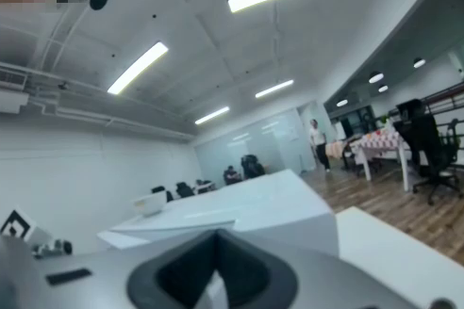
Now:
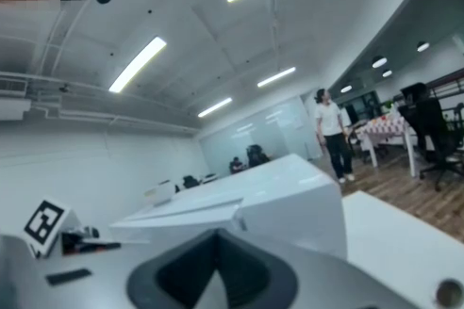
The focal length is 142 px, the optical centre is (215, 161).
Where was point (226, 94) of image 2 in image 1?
[224, 103]
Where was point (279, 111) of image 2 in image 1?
[276, 122]
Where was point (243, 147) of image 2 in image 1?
[238, 156]
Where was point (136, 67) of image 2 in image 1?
[136, 70]
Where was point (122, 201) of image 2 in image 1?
[113, 204]
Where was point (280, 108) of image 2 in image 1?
[277, 119]
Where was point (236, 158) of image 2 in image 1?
[230, 167]
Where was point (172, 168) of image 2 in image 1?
[166, 173]
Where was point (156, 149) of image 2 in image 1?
[151, 153]
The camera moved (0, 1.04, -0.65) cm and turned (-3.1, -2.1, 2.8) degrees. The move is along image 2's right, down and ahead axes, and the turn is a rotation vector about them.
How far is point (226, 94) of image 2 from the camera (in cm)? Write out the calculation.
In image 1: (224, 103)
Lens distortion: small
Corrected for the turn = (224, 103) rotated by (3.1, 2.1, -2.8) degrees = (226, 93)
Disparity in y = 93 − 94 = -1 px, too small to triangulate
Estimated depth ≈ 552.4 cm
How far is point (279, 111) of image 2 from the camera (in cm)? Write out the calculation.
In image 1: (276, 122)
Lens distortion: too large to triangulate
Estimated depth ≈ 481.1 cm
